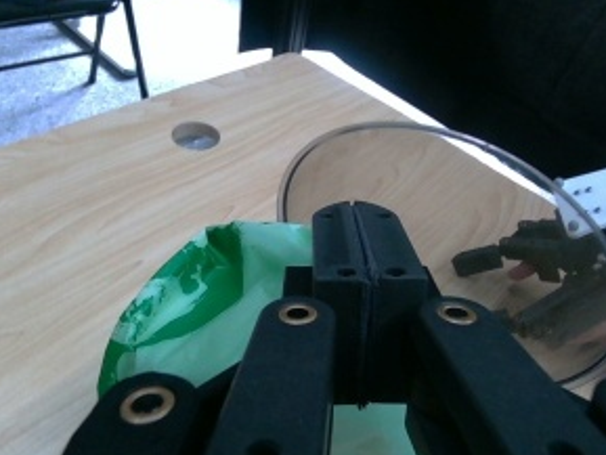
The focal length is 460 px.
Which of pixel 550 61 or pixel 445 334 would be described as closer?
pixel 445 334

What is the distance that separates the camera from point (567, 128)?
1192 millimetres

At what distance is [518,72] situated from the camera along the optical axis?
1220 mm

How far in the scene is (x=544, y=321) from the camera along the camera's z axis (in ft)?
0.747

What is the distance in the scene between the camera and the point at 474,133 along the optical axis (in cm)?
138.7

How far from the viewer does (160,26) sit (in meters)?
1.912

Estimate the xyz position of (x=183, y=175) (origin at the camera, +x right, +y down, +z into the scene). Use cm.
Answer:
(-11.3, -5.0, 43.4)

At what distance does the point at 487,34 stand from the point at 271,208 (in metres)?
1.099

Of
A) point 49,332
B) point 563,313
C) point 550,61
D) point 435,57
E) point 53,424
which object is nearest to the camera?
point 563,313

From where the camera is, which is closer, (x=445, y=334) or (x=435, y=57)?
(x=445, y=334)

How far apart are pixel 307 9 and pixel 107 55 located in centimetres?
74.1

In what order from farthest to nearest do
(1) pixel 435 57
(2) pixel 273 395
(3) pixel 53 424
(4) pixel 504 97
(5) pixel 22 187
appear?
(1) pixel 435 57 > (4) pixel 504 97 > (5) pixel 22 187 > (3) pixel 53 424 > (2) pixel 273 395

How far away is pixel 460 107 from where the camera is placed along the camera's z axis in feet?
4.549

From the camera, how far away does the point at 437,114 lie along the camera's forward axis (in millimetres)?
1454

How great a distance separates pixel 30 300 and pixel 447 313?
32.5cm

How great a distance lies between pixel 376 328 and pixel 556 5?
1301 mm

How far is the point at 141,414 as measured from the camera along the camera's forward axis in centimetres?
5.7

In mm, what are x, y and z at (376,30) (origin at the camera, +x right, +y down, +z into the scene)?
(238, -639, 1467)

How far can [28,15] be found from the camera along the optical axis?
0.986m

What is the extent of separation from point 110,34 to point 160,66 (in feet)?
0.867

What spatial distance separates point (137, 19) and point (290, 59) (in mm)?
1579

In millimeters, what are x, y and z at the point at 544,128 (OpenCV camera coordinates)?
(663, -271, 1237)

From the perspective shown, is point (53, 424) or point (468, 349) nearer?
point (468, 349)
